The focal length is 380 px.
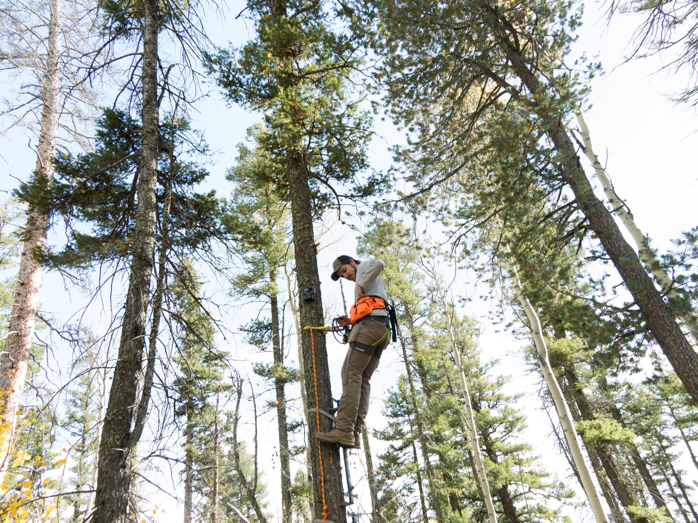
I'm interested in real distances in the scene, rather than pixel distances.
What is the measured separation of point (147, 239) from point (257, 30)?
11.5ft

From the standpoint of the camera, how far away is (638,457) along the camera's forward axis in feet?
39.1

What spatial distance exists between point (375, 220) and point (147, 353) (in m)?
4.36

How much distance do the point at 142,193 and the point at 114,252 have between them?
1.04 m

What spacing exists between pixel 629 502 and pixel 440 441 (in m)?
5.96

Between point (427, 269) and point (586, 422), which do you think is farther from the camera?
point (427, 269)

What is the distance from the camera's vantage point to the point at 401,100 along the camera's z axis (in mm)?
6733

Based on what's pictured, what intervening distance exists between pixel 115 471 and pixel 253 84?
16.0 feet

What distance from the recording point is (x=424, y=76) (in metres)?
6.35

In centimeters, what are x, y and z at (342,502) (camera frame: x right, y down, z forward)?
(-6, 203, 323)

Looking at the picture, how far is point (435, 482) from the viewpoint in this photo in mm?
12064

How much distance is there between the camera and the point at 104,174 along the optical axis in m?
5.04

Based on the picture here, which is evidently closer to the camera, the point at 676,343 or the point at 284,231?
the point at 676,343

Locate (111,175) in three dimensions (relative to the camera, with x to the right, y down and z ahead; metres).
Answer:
(-3.16, -1.14, 5.09)

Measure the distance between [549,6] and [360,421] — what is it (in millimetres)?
6653

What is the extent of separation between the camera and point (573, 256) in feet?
23.4

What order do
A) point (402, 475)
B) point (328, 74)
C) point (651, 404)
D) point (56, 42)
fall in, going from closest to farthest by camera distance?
point (328, 74) → point (56, 42) → point (402, 475) → point (651, 404)

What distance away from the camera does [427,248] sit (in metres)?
7.77

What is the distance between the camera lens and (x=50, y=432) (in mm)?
4282

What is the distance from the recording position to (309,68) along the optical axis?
5.65m

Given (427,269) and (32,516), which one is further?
(427,269)

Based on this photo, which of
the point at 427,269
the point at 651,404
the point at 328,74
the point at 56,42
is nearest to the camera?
the point at 328,74

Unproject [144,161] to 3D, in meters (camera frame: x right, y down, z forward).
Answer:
(-2.45, -1.20, 4.59)
